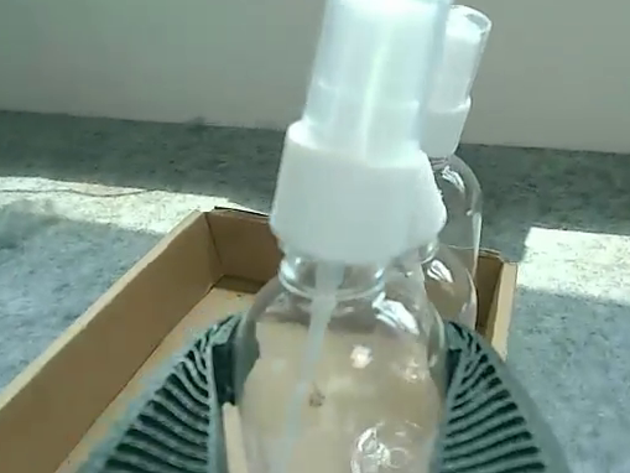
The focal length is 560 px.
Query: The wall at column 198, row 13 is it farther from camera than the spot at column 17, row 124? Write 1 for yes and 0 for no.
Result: 0
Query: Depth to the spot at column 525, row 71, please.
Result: 370 mm.
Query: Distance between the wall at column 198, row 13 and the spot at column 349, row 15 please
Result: About 379 mm, straight-line.
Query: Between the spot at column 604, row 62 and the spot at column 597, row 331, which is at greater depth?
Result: The spot at column 604, row 62 is deeper.
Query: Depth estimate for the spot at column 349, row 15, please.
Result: Somewhere near 76 mm.
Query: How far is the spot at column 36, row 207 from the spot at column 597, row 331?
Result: They're about 340 mm apart.
